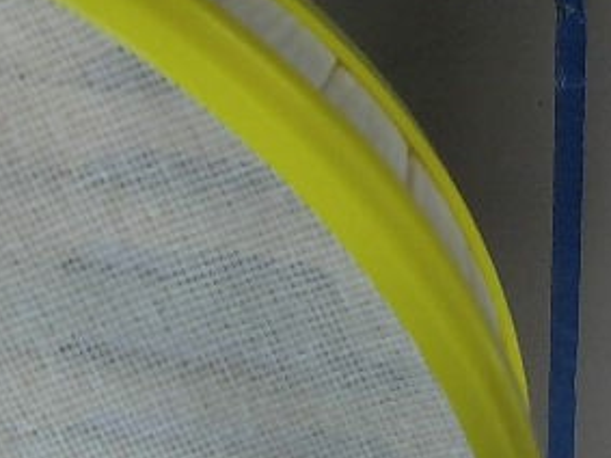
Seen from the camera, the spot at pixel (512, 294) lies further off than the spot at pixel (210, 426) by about 17.8 cm.
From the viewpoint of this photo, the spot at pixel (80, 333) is 17.0 cm away.
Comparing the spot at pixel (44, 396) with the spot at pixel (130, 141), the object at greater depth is the spot at pixel (44, 396).
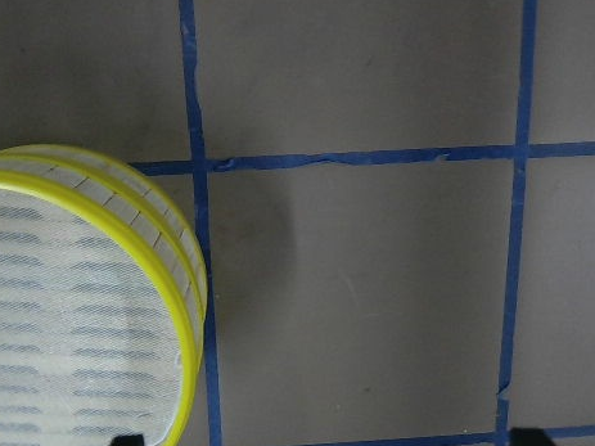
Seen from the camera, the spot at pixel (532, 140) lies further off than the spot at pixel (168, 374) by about 7.4 cm.
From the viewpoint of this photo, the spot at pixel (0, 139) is 41.5 cm away.
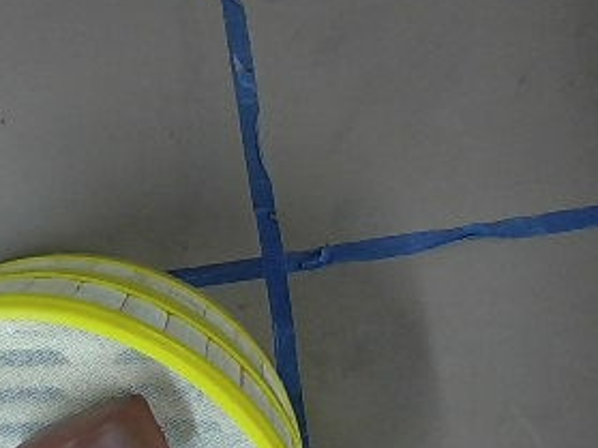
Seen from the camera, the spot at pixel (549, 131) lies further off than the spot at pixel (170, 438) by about 8.0 cm.
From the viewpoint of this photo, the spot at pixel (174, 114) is 45.6 cm away.
